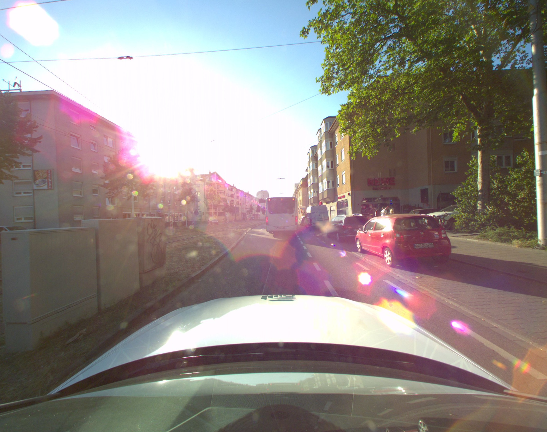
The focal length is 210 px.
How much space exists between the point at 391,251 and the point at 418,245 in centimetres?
69

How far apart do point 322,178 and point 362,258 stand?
27.9m

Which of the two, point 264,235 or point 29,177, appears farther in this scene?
point 29,177

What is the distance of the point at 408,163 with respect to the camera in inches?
904

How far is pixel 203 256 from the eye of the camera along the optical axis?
7.68m

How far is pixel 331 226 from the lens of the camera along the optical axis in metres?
13.2

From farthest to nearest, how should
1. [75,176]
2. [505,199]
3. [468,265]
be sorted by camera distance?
[75,176]
[505,199]
[468,265]

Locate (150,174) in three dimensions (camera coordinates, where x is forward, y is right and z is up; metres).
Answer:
(18.85, -11.00, 3.70)

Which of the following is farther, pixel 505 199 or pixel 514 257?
pixel 505 199

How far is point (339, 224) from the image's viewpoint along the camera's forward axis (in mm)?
11195

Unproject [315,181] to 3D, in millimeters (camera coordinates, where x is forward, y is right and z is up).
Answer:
(42212, 8555, 6972)

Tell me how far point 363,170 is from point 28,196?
35690 millimetres

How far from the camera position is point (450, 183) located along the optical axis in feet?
65.4

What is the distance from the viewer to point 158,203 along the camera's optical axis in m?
39.5

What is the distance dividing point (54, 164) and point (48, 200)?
149 inches

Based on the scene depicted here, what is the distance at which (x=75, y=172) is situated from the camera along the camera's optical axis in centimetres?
2395

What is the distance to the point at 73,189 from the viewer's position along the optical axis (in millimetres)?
23571

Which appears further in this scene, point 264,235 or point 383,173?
point 383,173

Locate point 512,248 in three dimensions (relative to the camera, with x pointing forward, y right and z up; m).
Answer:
(6.55, 7.58, -1.03)

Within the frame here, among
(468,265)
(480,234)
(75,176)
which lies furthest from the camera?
(75,176)

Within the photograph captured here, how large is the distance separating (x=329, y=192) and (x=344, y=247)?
2125cm

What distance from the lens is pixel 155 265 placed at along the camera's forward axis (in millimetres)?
4503

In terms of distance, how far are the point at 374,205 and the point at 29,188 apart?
36.8 metres
